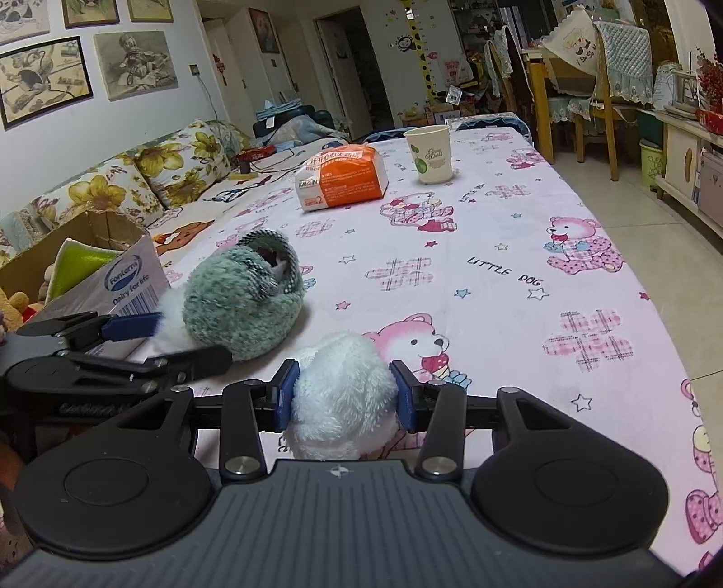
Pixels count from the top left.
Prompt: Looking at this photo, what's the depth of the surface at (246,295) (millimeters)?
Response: I'd say 184 millimeters.

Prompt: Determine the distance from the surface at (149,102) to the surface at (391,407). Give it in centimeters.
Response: 194.2 centimeters

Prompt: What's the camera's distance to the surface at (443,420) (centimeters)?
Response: Its depth is about 7.6 centimeters.

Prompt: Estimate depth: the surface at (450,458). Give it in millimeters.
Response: I'd estimate 61 millimeters.

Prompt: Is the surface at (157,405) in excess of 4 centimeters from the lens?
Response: yep

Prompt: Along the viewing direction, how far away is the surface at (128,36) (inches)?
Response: Looks like 44.9 inches.

